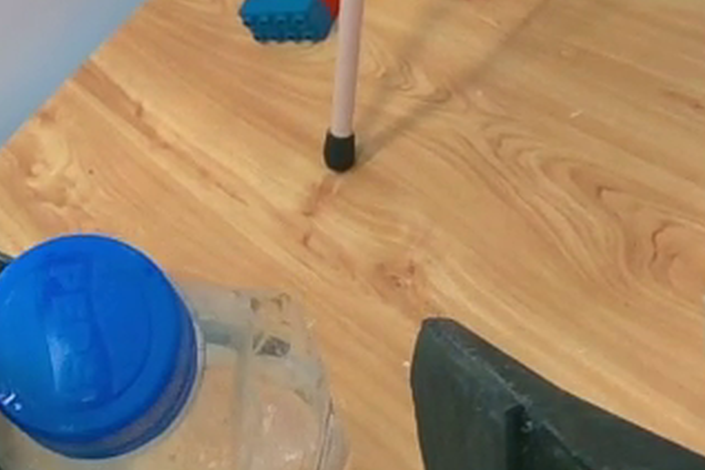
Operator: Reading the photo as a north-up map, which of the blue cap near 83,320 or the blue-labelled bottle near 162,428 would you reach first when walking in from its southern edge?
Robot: The blue-labelled bottle
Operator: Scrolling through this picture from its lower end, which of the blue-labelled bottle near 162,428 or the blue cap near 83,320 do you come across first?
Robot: The blue-labelled bottle
